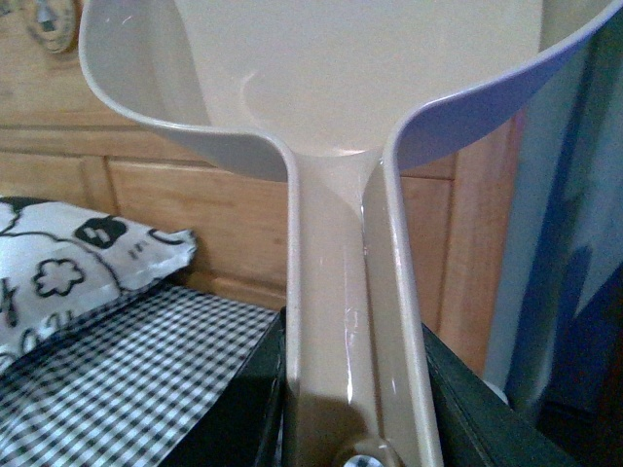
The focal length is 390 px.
What's the difference between how far pixel [212, 204] is and how far pixel [164, 102] is from the camera? Answer in centimeters. Format: JSON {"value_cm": 49.7}
Which is the more distant of the headboard at [196, 208] and the dustpan at [331, 88]? Format: JSON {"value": "headboard"}
Give the depth of pixel [239, 145] relative to the camera. Answer in centimeters. Format: JSON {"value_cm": 11.7}
I want to know how far pixel [117, 358] is from the camera. Answer in centimeters. Format: JSON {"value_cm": 50.0}
Find the distance between the dustpan at [331, 88] and the headboard at [196, 208]. Answer in centimeters. Format: JSON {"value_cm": 57.0}
Which of these two is further from the camera: pixel [256, 139], pixel [382, 45]? Format: JSON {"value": "pixel [382, 45]"}
